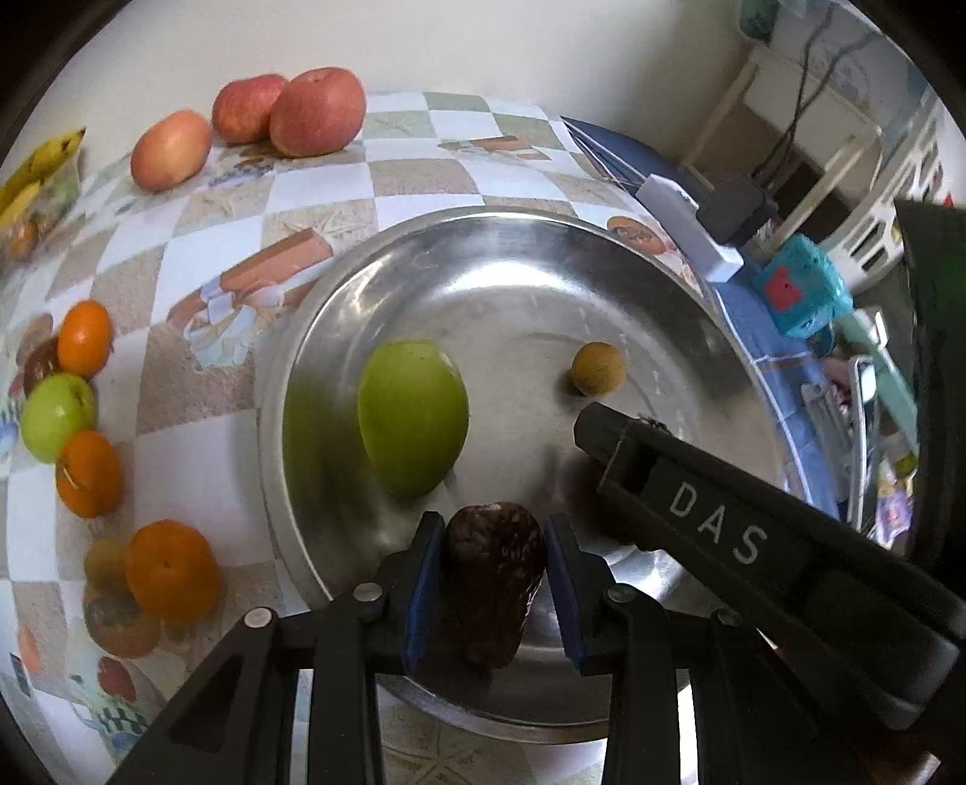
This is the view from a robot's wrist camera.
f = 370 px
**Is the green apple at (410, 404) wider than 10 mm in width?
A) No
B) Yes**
B

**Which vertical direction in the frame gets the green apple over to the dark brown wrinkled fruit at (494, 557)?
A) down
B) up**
A

